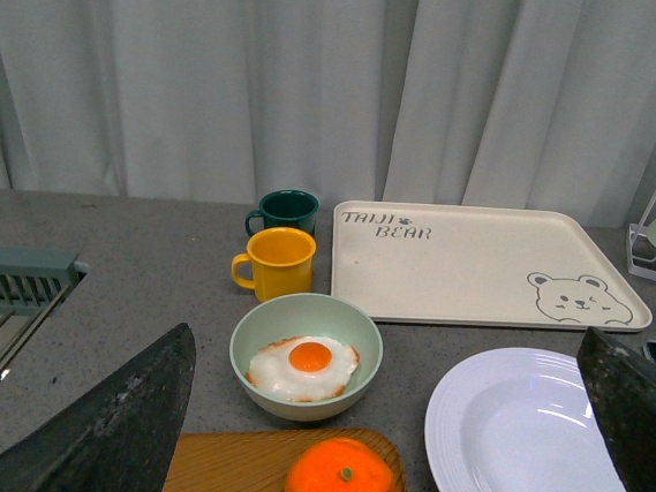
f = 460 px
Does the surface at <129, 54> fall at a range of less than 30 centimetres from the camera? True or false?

False.

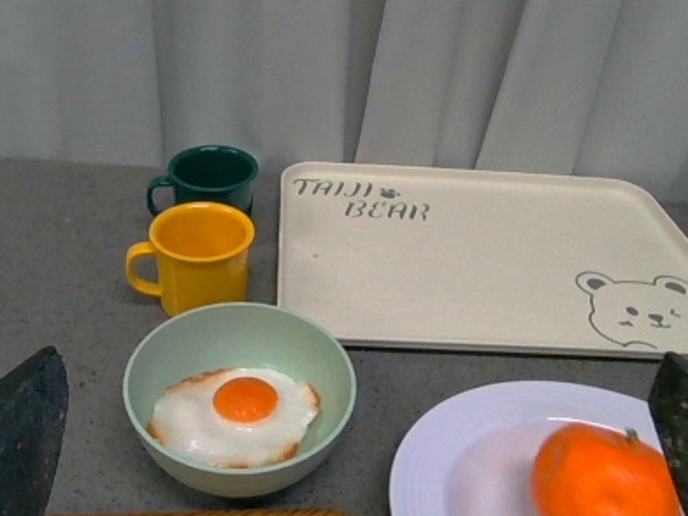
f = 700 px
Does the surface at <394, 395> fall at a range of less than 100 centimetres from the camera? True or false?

True.

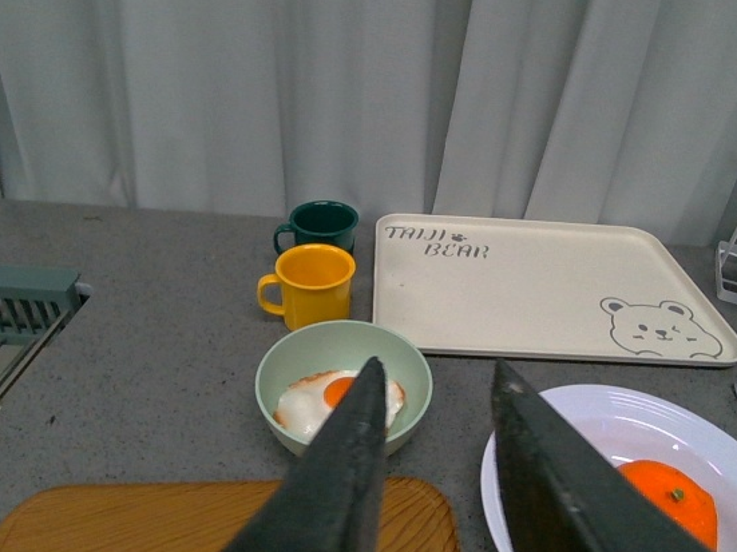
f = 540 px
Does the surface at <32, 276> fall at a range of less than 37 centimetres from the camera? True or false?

False.

